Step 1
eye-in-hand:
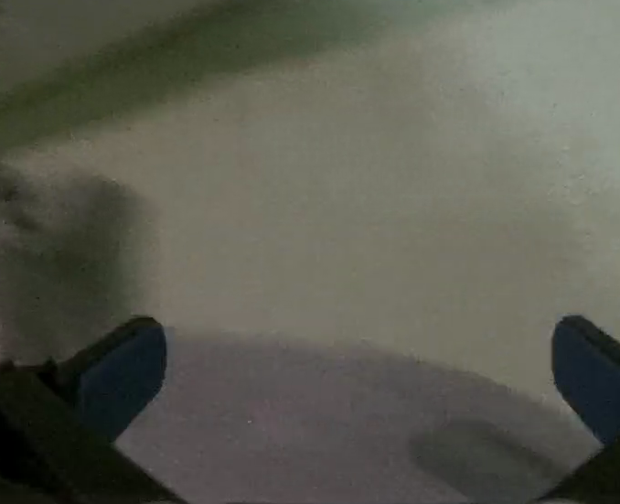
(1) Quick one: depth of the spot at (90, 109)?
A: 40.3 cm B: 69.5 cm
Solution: A
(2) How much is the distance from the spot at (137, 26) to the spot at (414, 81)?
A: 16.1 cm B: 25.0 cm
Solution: A
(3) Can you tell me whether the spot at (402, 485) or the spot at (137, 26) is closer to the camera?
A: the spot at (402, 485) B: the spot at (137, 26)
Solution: A
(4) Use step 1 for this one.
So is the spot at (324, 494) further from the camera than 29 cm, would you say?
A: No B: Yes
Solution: A
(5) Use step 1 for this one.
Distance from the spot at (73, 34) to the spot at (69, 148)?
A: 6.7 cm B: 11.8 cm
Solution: A
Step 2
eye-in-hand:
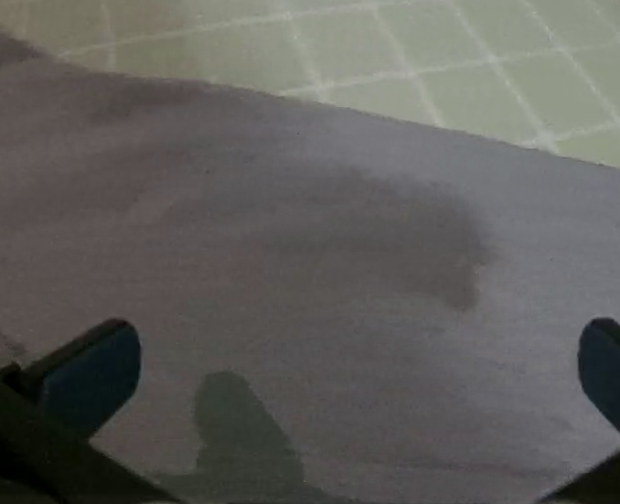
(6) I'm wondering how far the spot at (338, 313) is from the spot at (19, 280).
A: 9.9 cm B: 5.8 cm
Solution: A
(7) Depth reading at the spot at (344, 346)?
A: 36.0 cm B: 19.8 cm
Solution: B
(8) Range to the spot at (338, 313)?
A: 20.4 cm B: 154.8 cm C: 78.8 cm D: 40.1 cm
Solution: A
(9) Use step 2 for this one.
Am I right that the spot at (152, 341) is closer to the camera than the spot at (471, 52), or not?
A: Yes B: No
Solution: A
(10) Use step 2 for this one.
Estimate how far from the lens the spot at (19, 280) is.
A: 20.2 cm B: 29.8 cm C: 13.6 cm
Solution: A
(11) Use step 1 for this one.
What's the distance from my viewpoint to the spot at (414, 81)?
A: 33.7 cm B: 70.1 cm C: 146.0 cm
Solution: A
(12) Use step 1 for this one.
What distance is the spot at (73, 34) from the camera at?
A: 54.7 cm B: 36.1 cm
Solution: B
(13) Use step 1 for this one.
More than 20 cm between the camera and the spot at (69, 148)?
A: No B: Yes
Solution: B
